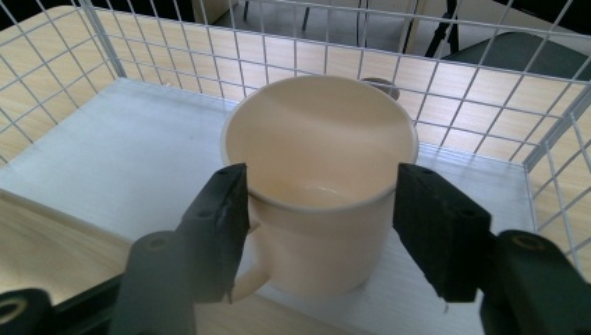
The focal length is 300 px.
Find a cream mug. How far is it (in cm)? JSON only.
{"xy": [321, 134], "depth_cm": 18.6}
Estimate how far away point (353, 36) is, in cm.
173.0
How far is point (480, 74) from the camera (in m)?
0.330
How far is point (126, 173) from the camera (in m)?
0.235
